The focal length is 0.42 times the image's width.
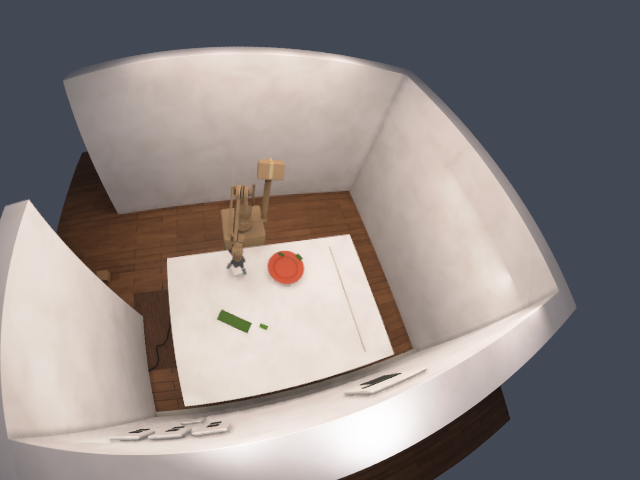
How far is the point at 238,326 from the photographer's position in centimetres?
189.2

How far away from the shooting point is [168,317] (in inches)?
95.07

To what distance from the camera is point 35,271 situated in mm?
758

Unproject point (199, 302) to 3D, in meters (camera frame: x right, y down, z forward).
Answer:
(-0.935, 0.485, 1.910)

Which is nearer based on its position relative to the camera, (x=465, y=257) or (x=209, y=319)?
(x=209, y=319)

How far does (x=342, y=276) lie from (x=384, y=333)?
621 millimetres

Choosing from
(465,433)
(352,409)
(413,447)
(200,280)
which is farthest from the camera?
(465,433)

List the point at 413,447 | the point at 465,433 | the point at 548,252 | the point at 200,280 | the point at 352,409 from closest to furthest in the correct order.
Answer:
1. the point at 352,409
2. the point at 548,252
3. the point at 200,280
4. the point at 413,447
5. the point at 465,433

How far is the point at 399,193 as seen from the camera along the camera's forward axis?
2.872m

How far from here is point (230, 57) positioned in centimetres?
178.2

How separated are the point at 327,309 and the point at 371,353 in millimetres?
519

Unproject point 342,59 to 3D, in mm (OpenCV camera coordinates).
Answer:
(213, -1705, 2145)

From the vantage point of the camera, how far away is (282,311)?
2.051 metres

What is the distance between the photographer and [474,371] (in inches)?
34.30

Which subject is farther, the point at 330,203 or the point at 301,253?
the point at 330,203

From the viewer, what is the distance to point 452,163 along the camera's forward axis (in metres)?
2.093

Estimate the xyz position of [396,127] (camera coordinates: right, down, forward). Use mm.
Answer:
(845, -1243, 2717)

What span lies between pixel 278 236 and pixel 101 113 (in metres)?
2.429

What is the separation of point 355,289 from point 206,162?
80.98 inches

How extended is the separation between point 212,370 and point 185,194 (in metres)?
2.186

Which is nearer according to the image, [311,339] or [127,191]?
[311,339]

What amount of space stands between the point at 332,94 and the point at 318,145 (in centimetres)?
69.7

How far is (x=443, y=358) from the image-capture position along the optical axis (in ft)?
4.031
